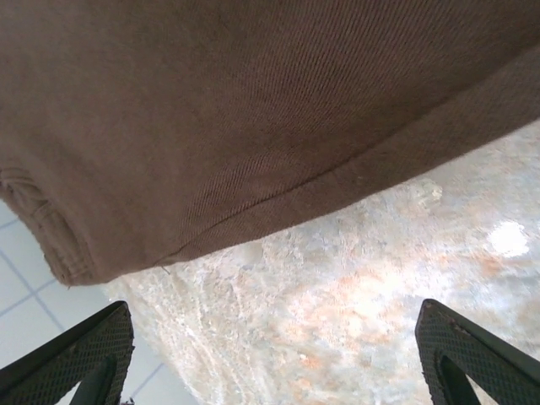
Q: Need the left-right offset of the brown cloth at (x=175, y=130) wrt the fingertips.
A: 4.9 cm to the left.
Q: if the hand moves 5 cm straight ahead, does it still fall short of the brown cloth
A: Yes.
